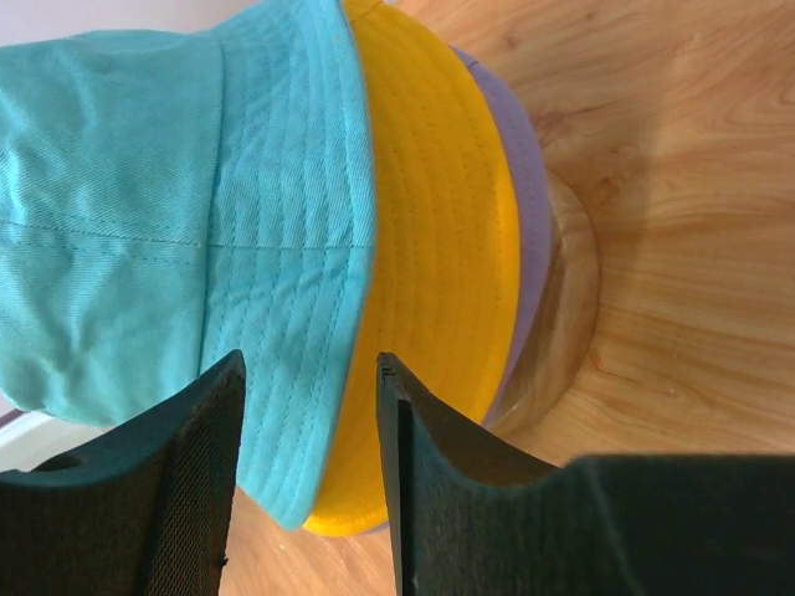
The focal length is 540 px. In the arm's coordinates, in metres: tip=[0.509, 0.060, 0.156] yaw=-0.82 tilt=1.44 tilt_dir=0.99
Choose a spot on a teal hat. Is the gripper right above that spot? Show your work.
Teal hat: at (143, 160)
Going straight down, the gripper lands at: (327, 367)
Offset right in the image ≈ -0.008 m
Offset up in the image ≈ 0.056 m
Image right, in the arm's axes = (cos(yaw), sin(yaw)) = (cos(-0.82), sin(-0.82)) = (0.682, -0.731)
Image up, in the arm's axes = (-sin(yaw), cos(yaw)) = (0.731, 0.682)
Move = offset right × image right + offset up × image up = -0.008 × (0.682, -0.731) + 0.056 × (0.731, 0.682) = (0.035, 0.044) m
Target = tip + move = (0.509, 0.060) + (0.035, 0.044) = (0.544, 0.104) m
Distance to move = √(0.035² + 0.044²) = 0.056 m
Lined up (within 0.02 m)? 0.056 ≥ 0.02, so no
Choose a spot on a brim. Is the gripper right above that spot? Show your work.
Brim: at (442, 291)
Going straight down, the gripper lands at: (327, 367)
Offset right in the image ≈ 0.011 m
Offset up in the image ≈ 0.027 m
Image right, in the arm's axes = (cos(yaw), sin(yaw)) = (cos(-0.82), sin(-0.82)) = (0.682, -0.731)
Image up, in the arm's axes = (-sin(yaw), cos(yaw)) = (0.731, 0.682)
Move = offset right × image right + offset up × image up = 0.011 × (0.682, -0.731) + 0.027 × (0.731, 0.682) = (0.027, 0.010) m
Target = tip + move = (0.509, 0.060) + (0.027, 0.010) = (0.536, 0.070) m
Distance to move = √(0.027² + 0.010²) = 0.029 m
Lined up (within 0.02 m)? 0.029 ≥ 0.02, so no
